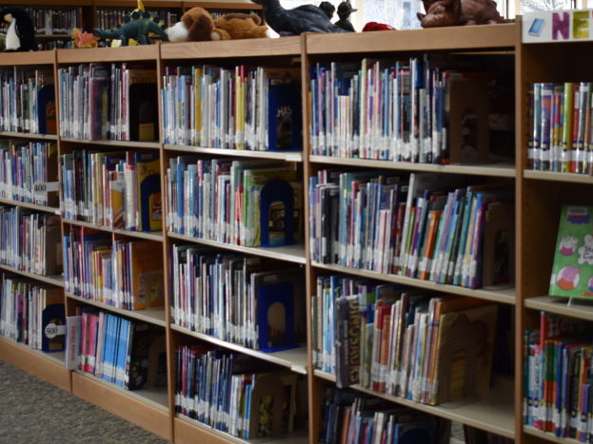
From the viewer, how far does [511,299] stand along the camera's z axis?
278 centimetres

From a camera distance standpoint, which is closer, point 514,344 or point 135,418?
point 514,344

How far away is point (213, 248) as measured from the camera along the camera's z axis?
4.27m

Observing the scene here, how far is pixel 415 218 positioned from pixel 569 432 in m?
0.80

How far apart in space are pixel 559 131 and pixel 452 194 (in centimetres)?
44

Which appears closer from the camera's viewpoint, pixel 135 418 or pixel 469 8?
pixel 469 8

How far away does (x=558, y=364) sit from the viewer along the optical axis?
2676 mm

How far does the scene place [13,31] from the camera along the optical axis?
233 inches

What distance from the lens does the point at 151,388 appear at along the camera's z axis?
4736 millimetres

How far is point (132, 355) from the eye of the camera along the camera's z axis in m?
4.68

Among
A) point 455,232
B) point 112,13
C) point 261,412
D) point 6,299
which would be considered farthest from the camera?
point 112,13

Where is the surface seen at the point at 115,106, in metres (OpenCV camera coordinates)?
(-0.83, -0.53, 4.61)

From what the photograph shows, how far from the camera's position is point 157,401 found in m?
4.55

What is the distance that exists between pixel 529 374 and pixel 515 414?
0.50 feet

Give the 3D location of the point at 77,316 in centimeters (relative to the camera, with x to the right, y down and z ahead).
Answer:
(-110, 47, 509)

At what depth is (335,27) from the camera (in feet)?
12.8

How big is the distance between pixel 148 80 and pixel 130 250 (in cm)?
78

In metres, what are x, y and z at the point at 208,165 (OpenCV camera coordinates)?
(-0.35, -0.23, 4.04)

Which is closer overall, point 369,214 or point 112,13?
point 369,214

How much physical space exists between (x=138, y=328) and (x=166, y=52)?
51.0 inches

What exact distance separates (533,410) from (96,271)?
2700 mm

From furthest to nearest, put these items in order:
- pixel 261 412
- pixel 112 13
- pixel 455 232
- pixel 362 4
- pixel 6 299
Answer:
pixel 362 4 > pixel 112 13 > pixel 6 299 > pixel 261 412 > pixel 455 232

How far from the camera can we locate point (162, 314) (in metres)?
4.53
